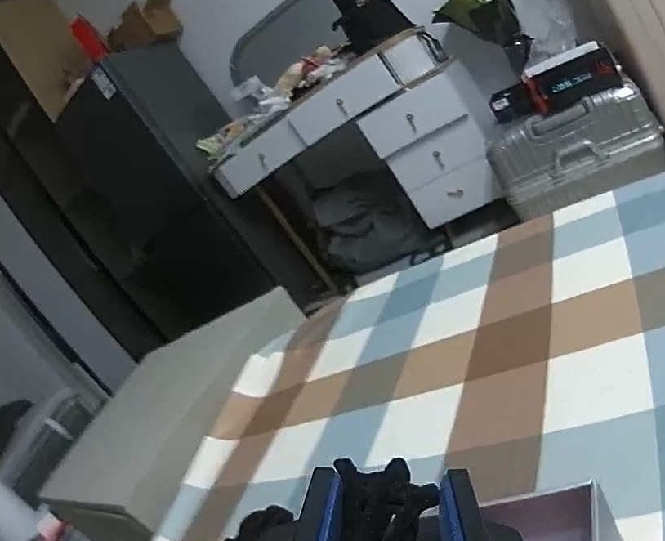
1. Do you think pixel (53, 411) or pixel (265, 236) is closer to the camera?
pixel (53, 411)
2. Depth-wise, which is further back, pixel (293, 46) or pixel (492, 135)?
pixel (293, 46)
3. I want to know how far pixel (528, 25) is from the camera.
about 5.5 feet
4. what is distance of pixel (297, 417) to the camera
about 1.4 feet
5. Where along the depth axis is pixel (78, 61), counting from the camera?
about 7.3 feet
